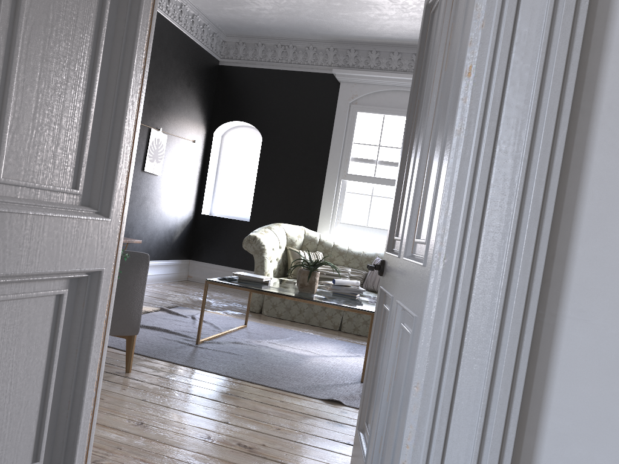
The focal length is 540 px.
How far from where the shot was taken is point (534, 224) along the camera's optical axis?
788mm

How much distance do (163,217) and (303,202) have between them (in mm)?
2064

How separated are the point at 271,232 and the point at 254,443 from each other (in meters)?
4.34

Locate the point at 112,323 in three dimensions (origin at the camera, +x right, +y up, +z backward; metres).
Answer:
(-1.25, -0.51, -3.39)

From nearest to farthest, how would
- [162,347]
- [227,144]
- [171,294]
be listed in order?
1. [162,347]
2. [171,294]
3. [227,144]

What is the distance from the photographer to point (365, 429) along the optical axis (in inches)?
96.6

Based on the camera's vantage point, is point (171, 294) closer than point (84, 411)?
No

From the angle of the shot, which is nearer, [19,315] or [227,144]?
[19,315]

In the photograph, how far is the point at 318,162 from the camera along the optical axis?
8.05 metres

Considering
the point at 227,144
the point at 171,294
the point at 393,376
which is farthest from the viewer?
the point at 227,144

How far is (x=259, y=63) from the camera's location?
327 inches

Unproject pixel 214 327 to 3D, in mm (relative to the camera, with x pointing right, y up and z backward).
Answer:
(-942, -836, -5302)

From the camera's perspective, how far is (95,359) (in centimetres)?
178

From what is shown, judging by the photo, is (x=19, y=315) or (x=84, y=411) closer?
(x=19, y=315)

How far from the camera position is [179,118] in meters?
7.63

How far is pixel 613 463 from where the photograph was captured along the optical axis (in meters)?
0.80

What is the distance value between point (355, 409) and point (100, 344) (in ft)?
6.95

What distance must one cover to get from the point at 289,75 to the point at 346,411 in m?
6.02

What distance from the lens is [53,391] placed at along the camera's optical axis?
1.67 m

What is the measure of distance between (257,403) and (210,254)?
5378 mm

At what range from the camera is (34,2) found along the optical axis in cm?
137

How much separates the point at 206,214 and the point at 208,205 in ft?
0.51

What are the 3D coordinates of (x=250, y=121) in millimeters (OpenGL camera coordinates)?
(-919, 1887, -8357)
